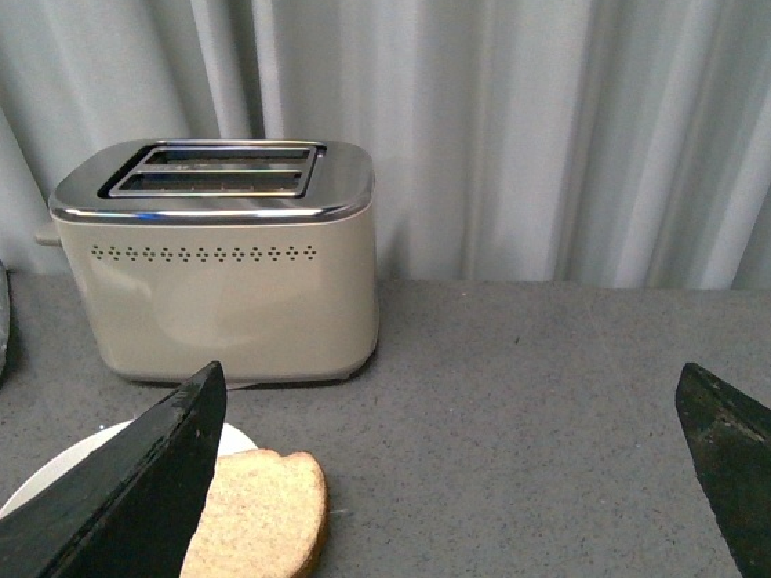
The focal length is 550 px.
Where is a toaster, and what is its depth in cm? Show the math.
Location: (226, 253)
Edge pixels: (71, 266), (374, 258)
Size in the image = √((374 - 71)² + (266 - 258)²) = 303 px
Real size ≈ 23.5 cm
Distance from the camera = focal length × real size / size in the image = 550 × 23.5 / 303 = 42.7 cm
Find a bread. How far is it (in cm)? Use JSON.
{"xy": [264, 516], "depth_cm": 34.7}
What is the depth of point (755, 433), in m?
0.080
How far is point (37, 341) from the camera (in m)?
0.544
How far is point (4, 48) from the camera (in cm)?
55.3
